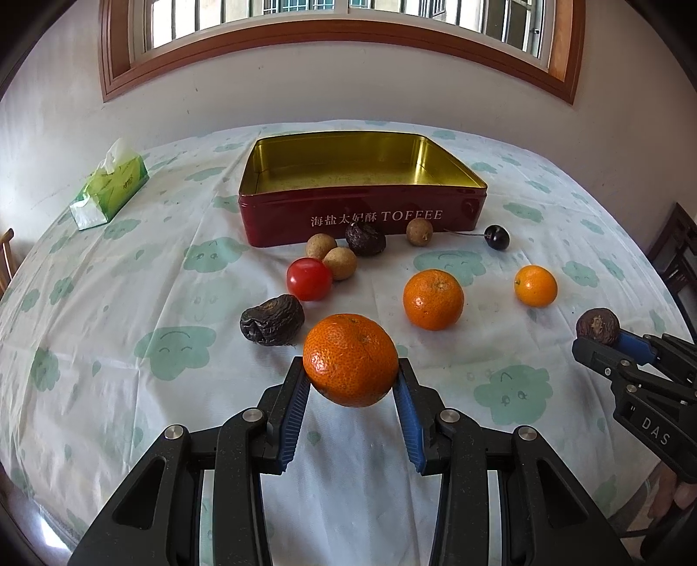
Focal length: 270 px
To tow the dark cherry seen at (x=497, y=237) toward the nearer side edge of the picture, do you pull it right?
Yes
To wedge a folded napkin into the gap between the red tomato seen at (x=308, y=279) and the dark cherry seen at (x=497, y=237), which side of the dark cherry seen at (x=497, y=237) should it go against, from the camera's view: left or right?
Left
